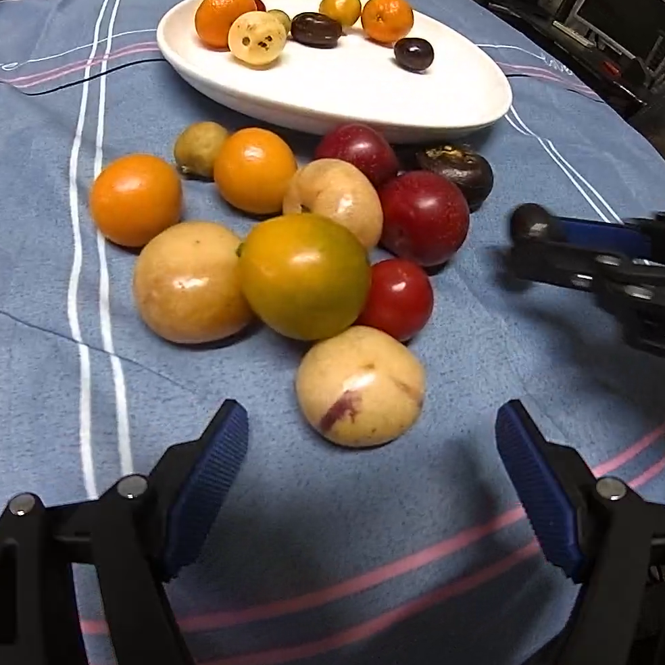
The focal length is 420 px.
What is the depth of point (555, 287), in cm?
20.0
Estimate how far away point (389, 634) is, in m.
0.087
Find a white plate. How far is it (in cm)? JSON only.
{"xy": [311, 90], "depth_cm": 24.0}
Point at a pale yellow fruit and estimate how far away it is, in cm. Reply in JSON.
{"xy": [361, 386], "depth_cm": 11.5}
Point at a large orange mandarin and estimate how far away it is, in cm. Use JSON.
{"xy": [214, 17], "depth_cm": 22.0}
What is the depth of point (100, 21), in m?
0.253
